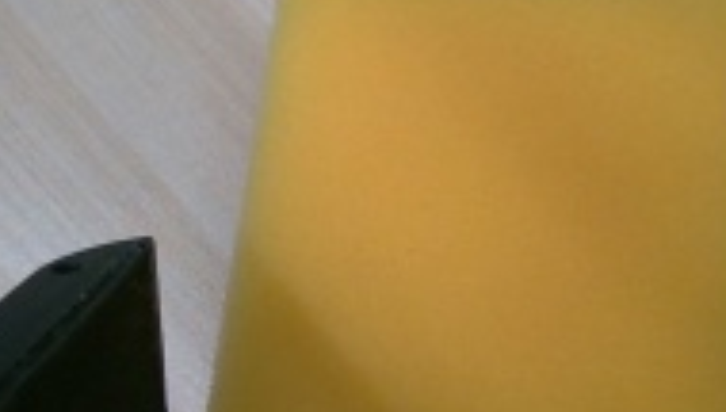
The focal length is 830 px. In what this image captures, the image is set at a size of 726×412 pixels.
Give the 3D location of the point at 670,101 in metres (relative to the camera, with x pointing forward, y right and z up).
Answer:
(0.107, 0.041, 0.014)

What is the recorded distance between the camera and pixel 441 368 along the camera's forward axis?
10.3 cm

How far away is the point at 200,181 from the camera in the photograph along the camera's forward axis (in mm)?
150

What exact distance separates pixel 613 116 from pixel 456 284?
3.1 centimetres

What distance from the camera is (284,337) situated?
0.108m

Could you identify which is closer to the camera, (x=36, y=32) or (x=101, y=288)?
(x=101, y=288)

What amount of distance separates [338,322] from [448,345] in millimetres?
15

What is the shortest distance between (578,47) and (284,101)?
0.041 m

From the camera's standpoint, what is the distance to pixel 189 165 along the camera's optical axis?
152 mm

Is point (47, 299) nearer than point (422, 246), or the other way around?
point (47, 299)

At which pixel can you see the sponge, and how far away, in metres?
[513, 333], 0.103 metres

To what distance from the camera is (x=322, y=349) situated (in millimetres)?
107

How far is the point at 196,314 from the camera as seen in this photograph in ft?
0.472

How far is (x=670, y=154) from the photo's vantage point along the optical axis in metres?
0.105

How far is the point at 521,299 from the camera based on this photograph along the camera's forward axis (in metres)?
0.104

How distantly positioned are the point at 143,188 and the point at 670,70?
9.3cm

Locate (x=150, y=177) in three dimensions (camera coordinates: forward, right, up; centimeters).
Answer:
(15.2, -3.8, 0.5)

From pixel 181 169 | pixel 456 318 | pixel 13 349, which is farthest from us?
pixel 181 169
